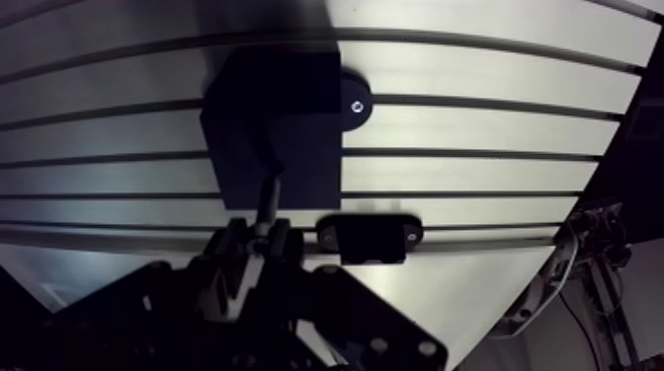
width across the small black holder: 4.6 centimeters.
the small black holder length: 10.2 centimeters.
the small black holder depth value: 35.2 centimeters.
